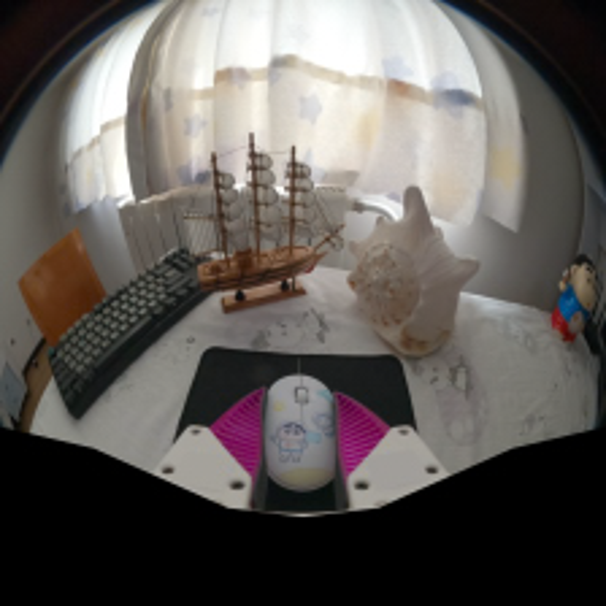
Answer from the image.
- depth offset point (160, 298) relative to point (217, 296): -6.7cm
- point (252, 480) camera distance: 6.4cm
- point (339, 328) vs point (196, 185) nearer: Point (339, 328)
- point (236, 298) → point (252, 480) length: 30.2cm
